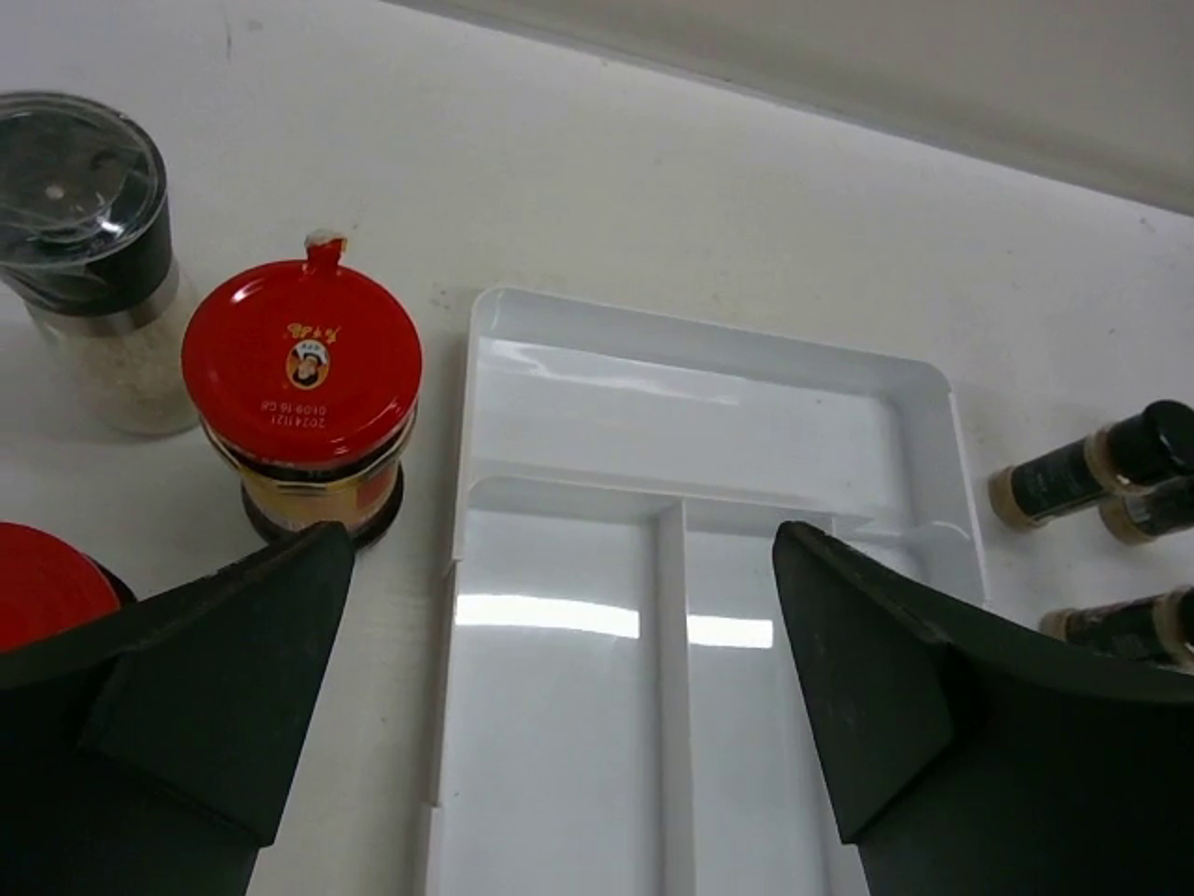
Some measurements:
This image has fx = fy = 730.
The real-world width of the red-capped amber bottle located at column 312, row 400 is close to 0.064 meters.
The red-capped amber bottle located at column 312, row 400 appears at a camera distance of 0.203 meters.
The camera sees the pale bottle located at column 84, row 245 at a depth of 0.207 meters.
